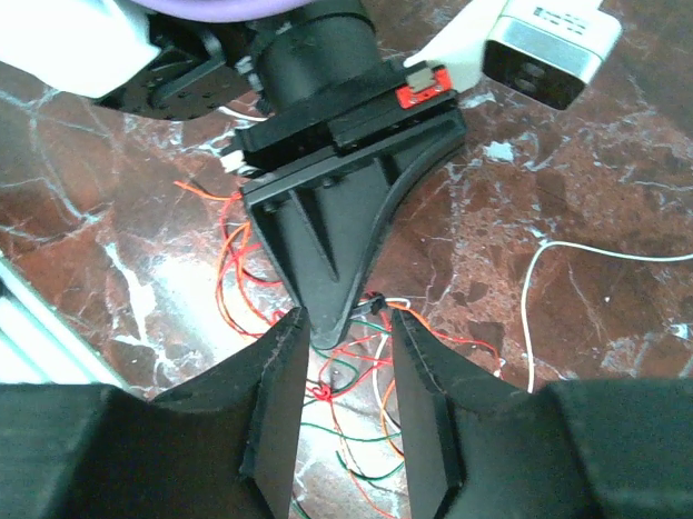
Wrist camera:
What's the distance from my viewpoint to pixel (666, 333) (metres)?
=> 0.287
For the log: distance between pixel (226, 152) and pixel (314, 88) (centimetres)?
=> 4.5
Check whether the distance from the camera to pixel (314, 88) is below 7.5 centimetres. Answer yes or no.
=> No.
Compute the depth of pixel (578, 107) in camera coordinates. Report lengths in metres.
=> 0.292
